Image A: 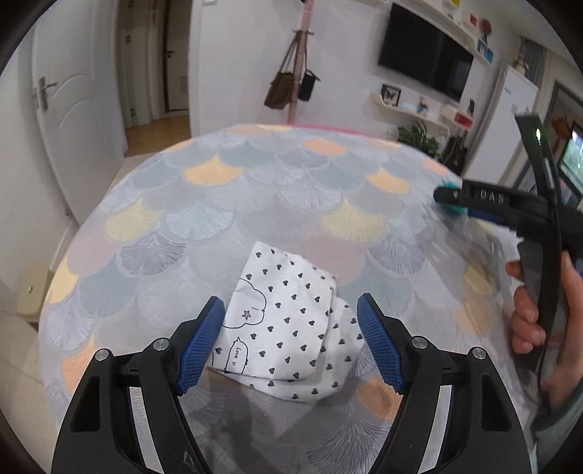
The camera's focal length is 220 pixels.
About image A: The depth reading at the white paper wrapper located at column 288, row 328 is 11.9 centimetres.
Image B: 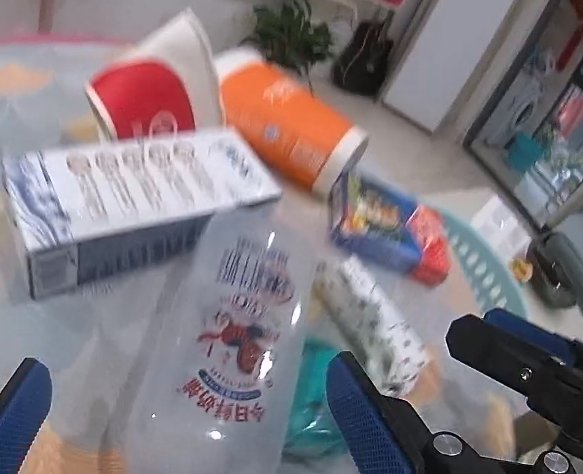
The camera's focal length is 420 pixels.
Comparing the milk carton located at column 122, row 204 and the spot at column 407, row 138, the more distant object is the spot at column 407, row 138.
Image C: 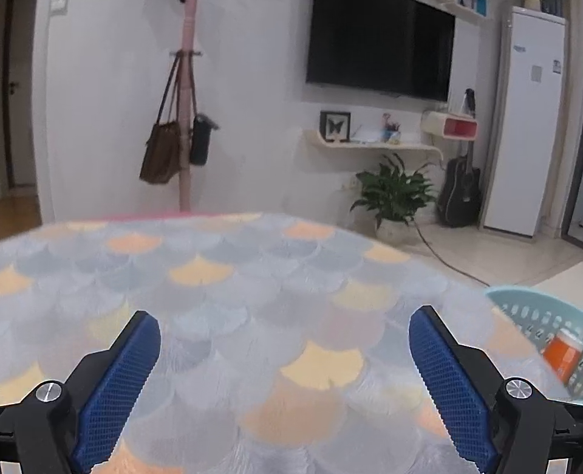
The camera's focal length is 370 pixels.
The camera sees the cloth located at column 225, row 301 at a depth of 29.4 centimetres.
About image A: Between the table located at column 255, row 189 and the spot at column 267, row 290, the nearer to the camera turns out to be the spot at column 267, row 290.
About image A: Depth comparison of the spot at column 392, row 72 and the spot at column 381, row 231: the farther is the spot at column 392, row 72.
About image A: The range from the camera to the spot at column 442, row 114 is 156.8 centimetres.
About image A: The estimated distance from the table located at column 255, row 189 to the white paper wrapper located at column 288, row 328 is 13.2 centimetres.
